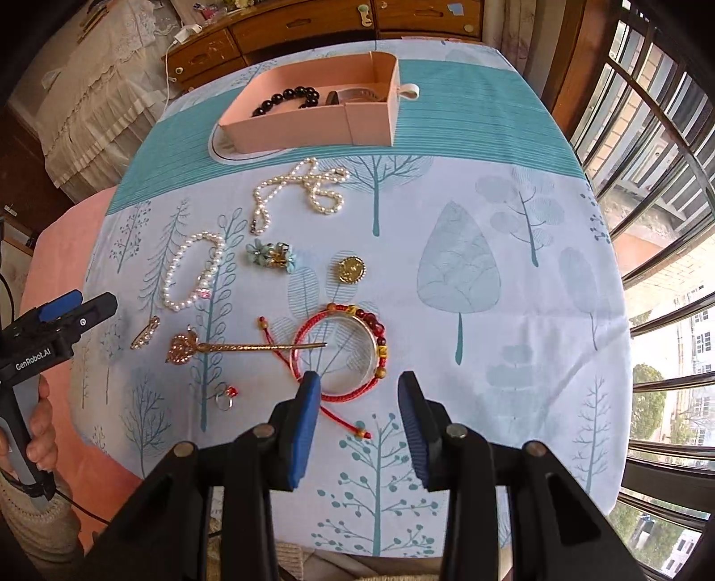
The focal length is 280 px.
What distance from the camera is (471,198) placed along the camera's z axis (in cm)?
18.9

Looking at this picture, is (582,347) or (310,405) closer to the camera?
(310,405)

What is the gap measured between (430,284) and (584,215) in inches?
6.58

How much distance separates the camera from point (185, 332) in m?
0.198

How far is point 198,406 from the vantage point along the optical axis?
0.590 ft

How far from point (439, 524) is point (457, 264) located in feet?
0.586

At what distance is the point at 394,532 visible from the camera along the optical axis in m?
0.136

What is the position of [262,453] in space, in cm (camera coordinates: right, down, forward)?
(-2.7, 4.1, 6.6)

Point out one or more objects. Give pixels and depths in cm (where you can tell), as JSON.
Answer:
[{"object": "red cord bracelet", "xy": [380, 339]}, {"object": "gold button", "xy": [350, 270], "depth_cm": 18.3}, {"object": "black bead bracelet", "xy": [287, 94]}, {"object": "small ring", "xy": [226, 398]}, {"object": "pink box", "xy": [304, 129], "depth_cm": 20.8}]

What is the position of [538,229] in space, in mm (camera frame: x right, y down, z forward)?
(140, -62, 174)

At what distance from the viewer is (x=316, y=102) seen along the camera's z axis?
0.778 feet

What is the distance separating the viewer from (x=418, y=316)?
0.173 metres

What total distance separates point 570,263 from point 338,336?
0.186 metres

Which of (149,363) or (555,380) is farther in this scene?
(149,363)

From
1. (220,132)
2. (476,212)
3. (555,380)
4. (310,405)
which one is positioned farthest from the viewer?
(220,132)

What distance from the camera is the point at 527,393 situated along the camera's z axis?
14.8 centimetres

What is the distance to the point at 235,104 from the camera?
21.8 centimetres

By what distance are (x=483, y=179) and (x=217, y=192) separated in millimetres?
251
